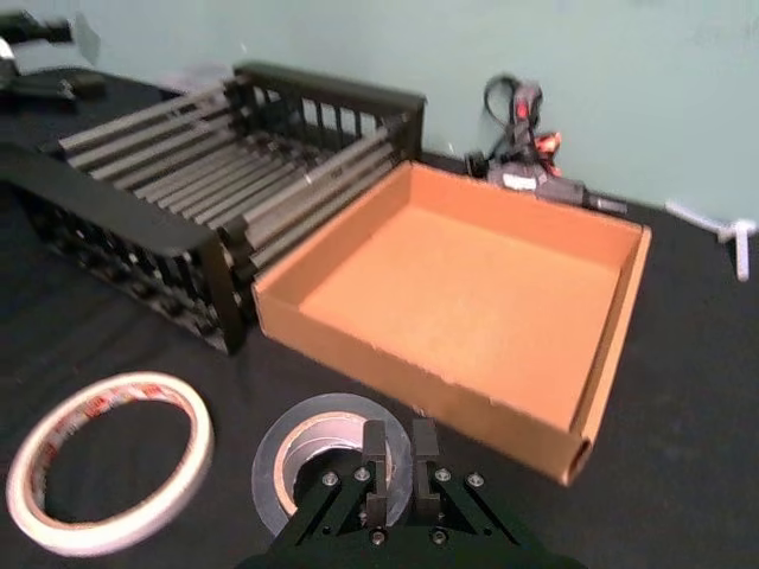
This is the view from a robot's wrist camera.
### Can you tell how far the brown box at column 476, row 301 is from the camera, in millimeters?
331mm

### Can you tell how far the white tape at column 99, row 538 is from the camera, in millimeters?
200mm

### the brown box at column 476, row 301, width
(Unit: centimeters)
20.6cm

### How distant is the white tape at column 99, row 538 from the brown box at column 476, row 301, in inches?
9.9in

